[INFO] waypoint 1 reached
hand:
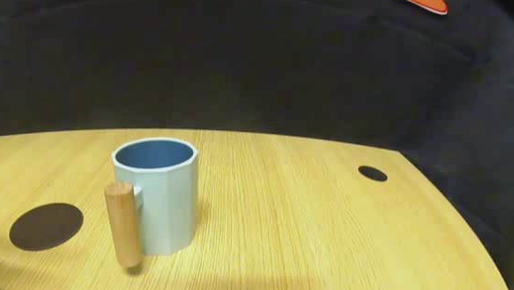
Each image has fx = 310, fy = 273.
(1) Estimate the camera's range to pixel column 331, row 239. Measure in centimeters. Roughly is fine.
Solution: approximately 31 cm
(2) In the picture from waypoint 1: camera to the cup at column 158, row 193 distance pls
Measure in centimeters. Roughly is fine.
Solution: approximately 23 cm
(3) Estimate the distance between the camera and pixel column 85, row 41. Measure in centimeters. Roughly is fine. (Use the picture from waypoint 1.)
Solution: approximately 49 cm
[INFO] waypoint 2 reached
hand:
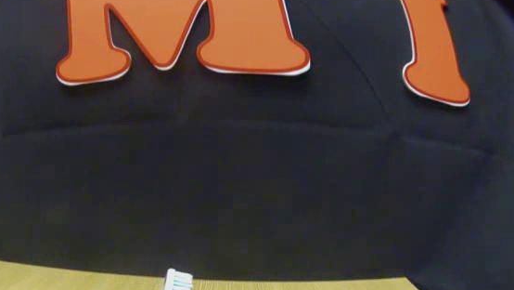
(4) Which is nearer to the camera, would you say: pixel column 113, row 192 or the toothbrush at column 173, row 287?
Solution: the toothbrush at column 173, row 287
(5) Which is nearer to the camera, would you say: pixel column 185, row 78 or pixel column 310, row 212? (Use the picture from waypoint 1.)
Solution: pixel column 310, row 212
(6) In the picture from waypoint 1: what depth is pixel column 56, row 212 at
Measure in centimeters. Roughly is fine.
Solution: approximately 29 cm
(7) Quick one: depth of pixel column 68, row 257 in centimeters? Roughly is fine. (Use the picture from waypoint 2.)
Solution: approximately 46 cm
